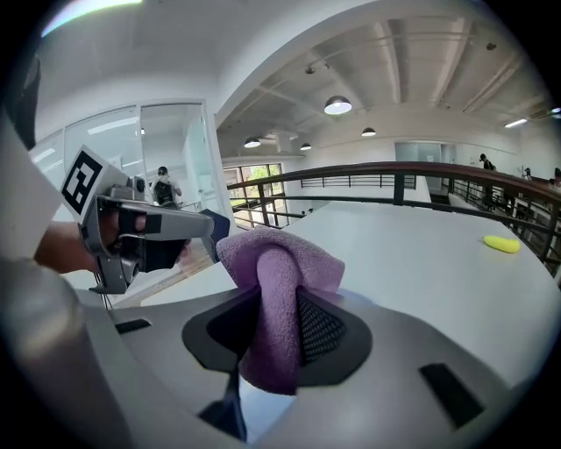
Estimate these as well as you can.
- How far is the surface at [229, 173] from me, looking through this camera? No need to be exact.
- 554 cm.
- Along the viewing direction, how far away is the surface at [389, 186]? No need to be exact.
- 506 cm.
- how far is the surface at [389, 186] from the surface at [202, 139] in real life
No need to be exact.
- 714 cm.
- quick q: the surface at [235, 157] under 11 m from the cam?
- Yes.
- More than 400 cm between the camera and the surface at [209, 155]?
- No.
